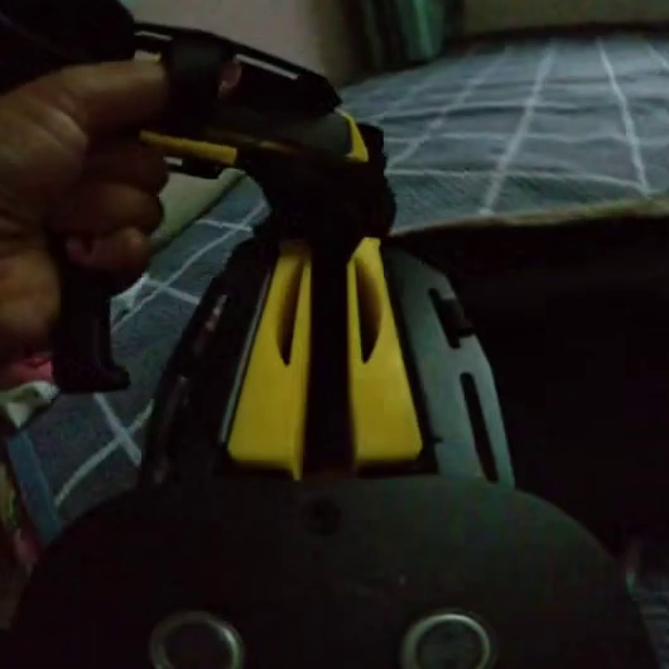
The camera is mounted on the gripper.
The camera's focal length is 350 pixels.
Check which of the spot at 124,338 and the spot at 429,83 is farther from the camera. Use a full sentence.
Of the spot at 124,338 and the spot at 429,83, the one sitting further away is the spot at 429,83.

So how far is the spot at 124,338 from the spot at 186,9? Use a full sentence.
A string stretched from the spot at 124,338 to the spot at 186,9 would measure 1270 millimetres.

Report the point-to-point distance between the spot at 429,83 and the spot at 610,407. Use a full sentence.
Between the spot at 429,83 and the spot at 610,407, the distance is 1287 millimetres.

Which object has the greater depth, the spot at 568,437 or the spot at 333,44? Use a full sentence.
As for the spot at 568,437 and the spot at 333,44, the farther away is the spot at 333,44.

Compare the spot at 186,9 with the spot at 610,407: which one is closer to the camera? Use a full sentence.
The nearer to the camera, of the spot at 186,9 and the spot at 610,407, is the spot at 610,407.

